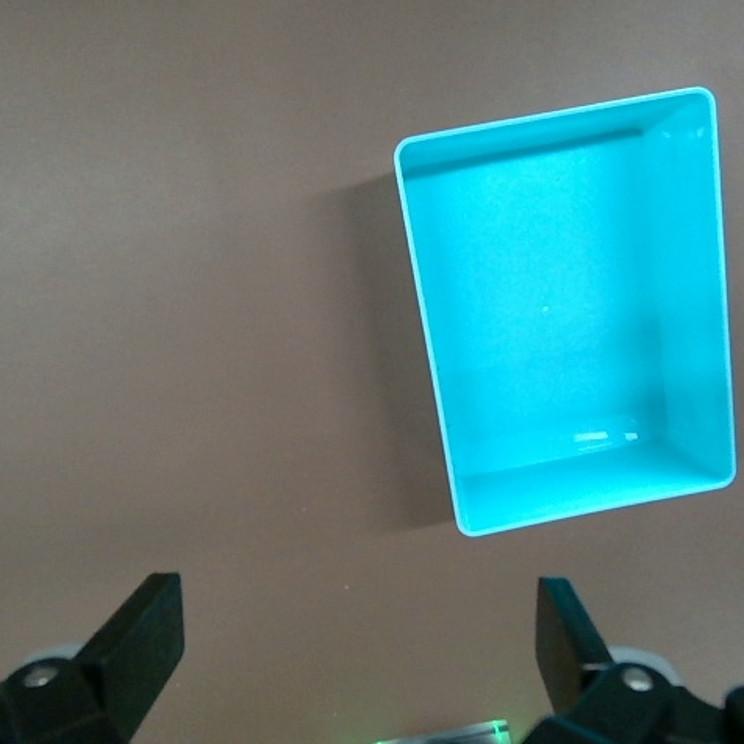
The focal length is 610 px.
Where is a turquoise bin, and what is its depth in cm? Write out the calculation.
Position in the image: (566, 247)
Opposite edges: (426, 338), (723, 287)
Size in the image = √((723 - 426)² + (338 - 287)²) = 301 px
True size ≈ 25.4 cm
Depth = focal length · true size / size in the image = 610 · 25.4 / 301 = 51.5 cm
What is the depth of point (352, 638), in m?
0.624
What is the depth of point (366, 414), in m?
0.579
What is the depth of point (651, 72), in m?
0.531
